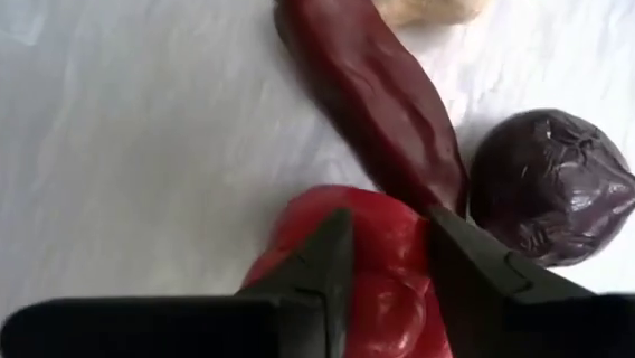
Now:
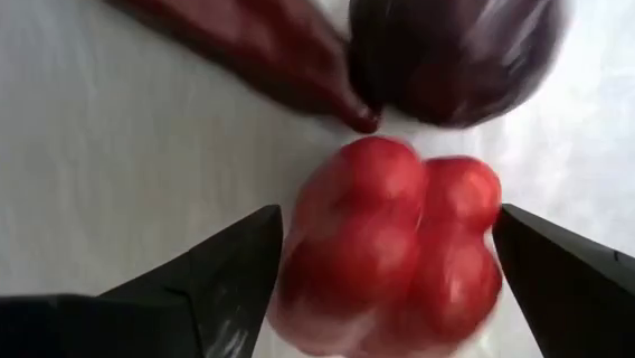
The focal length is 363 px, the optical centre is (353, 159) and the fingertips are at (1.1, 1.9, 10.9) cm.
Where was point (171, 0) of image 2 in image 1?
[363, 94]
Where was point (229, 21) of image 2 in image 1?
[399, 129]
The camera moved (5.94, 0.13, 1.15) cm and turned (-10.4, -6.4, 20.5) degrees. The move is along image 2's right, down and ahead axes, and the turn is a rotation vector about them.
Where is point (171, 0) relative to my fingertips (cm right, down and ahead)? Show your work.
In image 1: (363, 94)
Lens distortion: small
With the camera's turn undone = (363, 94) rotated by (10.4, 6.4, -20.5) degrees = (368, 17)
Shift in x = 368 − 171 = 197 px
Pixels from centre = 368 − 353 = 15 px
Depth = (focal length × move right − pixels from centre × move ahead) ÷ shift = (363 × 5.94 − 15 × 1.15) ÷ 197 = (2156.22 − 17.25) ÷ 197 = 2138.97 ÷ 197 = 10.9 cm
Right of the camera = (x − centre x) × depth ÷ focal length = (171 − 353) × 10.9 ÷ 363 = -5.5 cm
Down from the camera = (y − centre y) × depth ÷ focal length = (0 − 159) × 10.9 ÷ 363 = -4.8 cm
Offset = (right, down, depth) − fingertips = (-5.5, -4.8, 10.9) − (1.1, 1.9, 10.9) = (-6.6, -6.7, 0.0) cm
Is that point where the fingertips would close? no
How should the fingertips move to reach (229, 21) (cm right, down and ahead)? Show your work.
In image 1: (399, 129)
Lens distortion: small
With the camera's turn undone = (399, 129) rotated by (10.4, 6.4, -20.5) degrees = (416, 38)
Shift in x = 416 − 229 = 187 px
Pixels from centre = 416 − 353 = 63 px
Depth = (focal length × move right − pixels from centre × move ahead) ÷ shift = (363 × 5.94 − 63 × 1.15) ÷ 187 = (2156.22 − 72.45) ÷ 187 = 2083.77 ÷ 187 = 11.1 cm
Right of the camera = (x − centre x) × depth ÷ focal length = (229 − 353) × 11.1 ÷ 363 = -3.8 cm
Down from the camera = (y − centre y) × depth ÷ focal length = (21 − 159) × 11.1 ÷ 363 = -4.2 cm
Offset = (right, down, depth) − fingertips = (-3.8, -4.2, 11.1) − (1.1, 1.9, 10.9) = (-4.9, -6.1, 0.2) cm
Is that point where the fingertips would close? no
